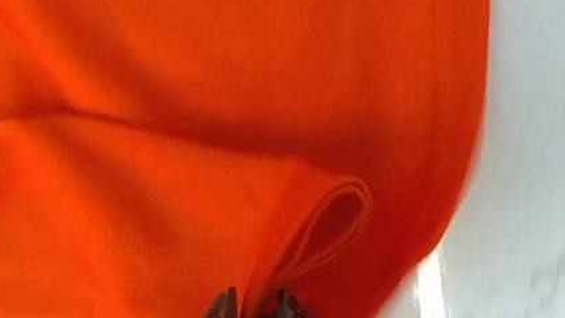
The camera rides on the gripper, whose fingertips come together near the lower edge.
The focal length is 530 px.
Operator: Determine whether the gripper is lined up with the orange cloth seen at (x=110, y=117) to a tolerance of 2.4 cm. Answer yes or no.
Robot: no
